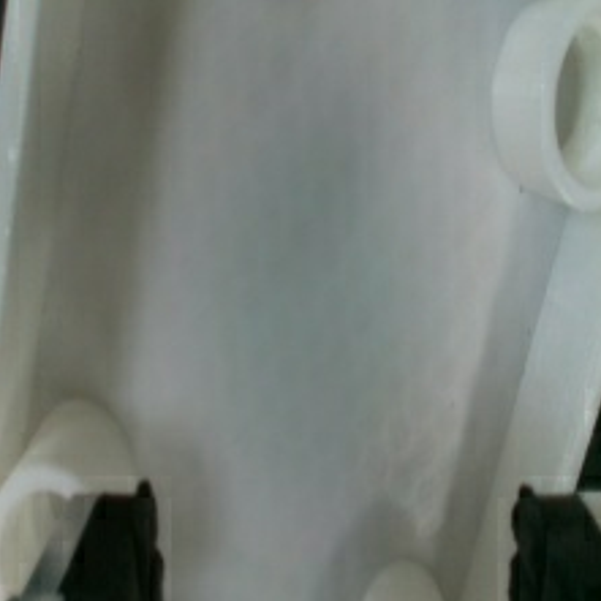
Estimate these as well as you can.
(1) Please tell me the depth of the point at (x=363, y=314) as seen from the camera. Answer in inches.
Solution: ~5.6 inches.
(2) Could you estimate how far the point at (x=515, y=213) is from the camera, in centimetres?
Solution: ~14.2 centimetres.
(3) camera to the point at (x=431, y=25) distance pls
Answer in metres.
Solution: ~0.131 metres.
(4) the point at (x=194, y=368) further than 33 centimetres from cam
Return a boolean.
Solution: False
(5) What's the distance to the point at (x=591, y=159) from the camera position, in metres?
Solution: ~0.130 metres.
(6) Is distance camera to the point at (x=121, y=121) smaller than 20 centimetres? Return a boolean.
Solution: True
